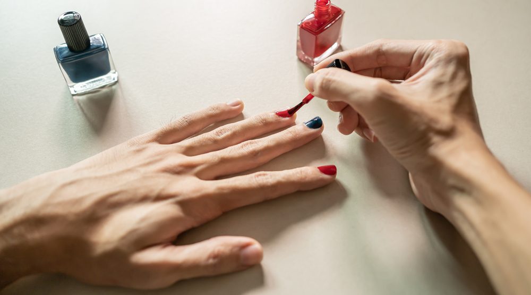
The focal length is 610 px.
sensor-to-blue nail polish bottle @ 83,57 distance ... 0.410 m.
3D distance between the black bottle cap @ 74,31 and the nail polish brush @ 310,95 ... 0.159 m.
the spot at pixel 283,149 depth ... 0.395 m.
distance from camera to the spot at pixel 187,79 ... 0.441 m.
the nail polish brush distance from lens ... 0.408 m.
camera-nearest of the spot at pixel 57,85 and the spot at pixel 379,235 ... The spot at pixel 379,235.
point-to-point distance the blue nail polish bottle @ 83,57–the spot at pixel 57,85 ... 0.046 m.
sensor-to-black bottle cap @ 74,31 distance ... 0.397 m.
